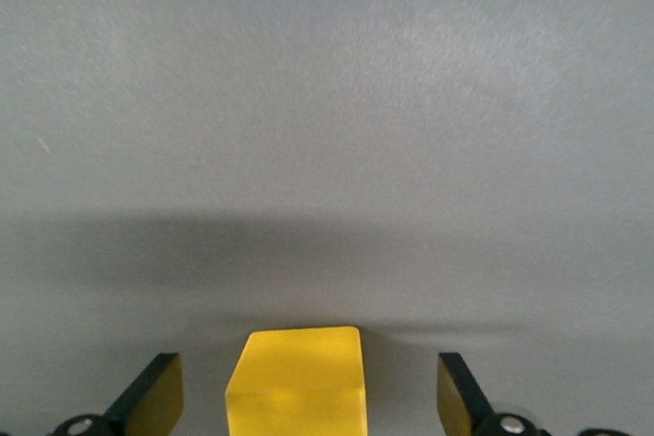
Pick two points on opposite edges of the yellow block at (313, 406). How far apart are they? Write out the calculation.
Actual span: about 4.8 cm
Endpoints: (226, 410), (366, 404)
Span in pixels = sqrt((366 - 226)^2 + (410 - 404)^2) = 140 px
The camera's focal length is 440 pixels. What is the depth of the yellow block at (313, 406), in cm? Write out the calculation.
Distance = focal length * actual span / span in pixels = 440 * 4.8 / 140 = 15.1 cm
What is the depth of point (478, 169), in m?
0.188
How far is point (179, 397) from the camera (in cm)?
15.1
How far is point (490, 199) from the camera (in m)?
0.190
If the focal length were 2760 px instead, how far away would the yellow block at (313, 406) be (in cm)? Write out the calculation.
Distance = focal length * actual span / span in pixels = 2760 * 4.8 / 140 = 94.6 cm
